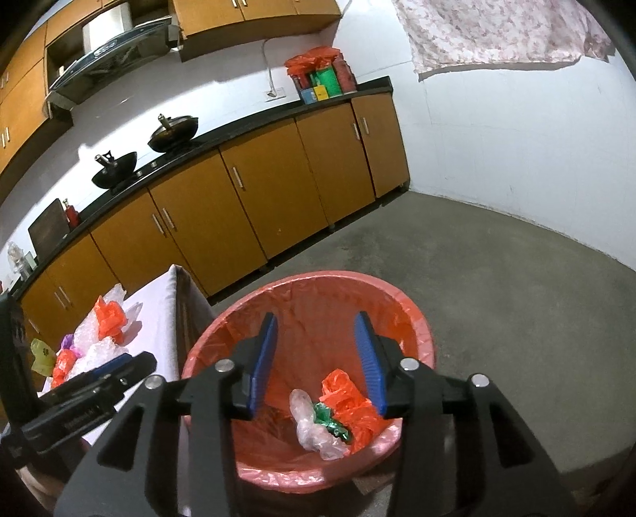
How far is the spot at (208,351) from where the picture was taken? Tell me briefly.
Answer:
About 11.0 in.
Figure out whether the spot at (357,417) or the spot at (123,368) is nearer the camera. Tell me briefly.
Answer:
The spot at (123,368) is closer to the camera.
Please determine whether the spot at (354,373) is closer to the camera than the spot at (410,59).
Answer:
yes
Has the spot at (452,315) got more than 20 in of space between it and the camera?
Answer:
yes
